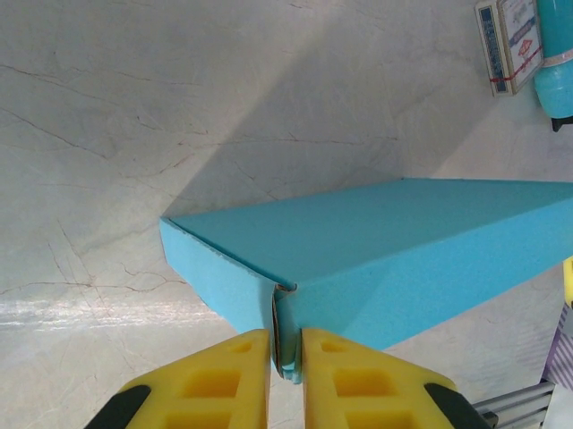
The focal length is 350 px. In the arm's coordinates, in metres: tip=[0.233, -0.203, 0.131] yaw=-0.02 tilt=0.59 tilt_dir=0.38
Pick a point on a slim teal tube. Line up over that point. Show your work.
Slim teal tube: pixel (557, 54)
Where the gripper would land: (239, 305)
Gap right in the image ~ 0.338 m
Gap up in the image ~ 0.120 m
Image right, in the arm's axes = (cos(yaw), sin(yaw)) = (cos(-0.02), sin(-0.02)) = (1.000, -0.020)
Image up, in the arm's axes = (-sin(yaw), cos(yaw)) = (0.020, 1.000)
Move = gap right * image right + gap up * image up = 0.338 * (1.000, -0.020) + 0.120 * (0.020, 1.000) = (0.340, 0.113) m
New position = tip + move = (0.233, -0.203) + (0.340, 0.113) = (0.573, -0.090) m
Length of the move = sqrt(0.340**2 + 0.113**2) = 0.358 m
Lined up already (within 0.02 m)? 0.358 >= 0.02, so no
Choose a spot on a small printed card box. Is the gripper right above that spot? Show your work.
Small printed card box: pixel (508, 45)
Where the gripper would land: (239, 305)
Gap right in the image ~ 0.281 m
Gap up in the image ~ 0.124 m
Image right, in the arm's axes = (cos(yaw), sin(yaw)) = (cos(-0.02), sin(-0.02)) = (1.000, -0.020)
Image up, in the arm's axes = (-sin(yaw), cos(yaw)) = (0.020, 1.000)
Move = gap right * image right + gap up * image up = 0.281 * (1.000, -0.020) + 0.124 * (0.020, 1.000) = (0.283, 0.118) m
New position = tip + move = (0.233, -0.203) + (0.283, 0.118) = (0.516, -0.085) m
Length of the move = sqrt(0.283**2 + 0.118**2) = 0.307 m
Lined up (within 0.02 m)? 0.307 >= 0.02, so no
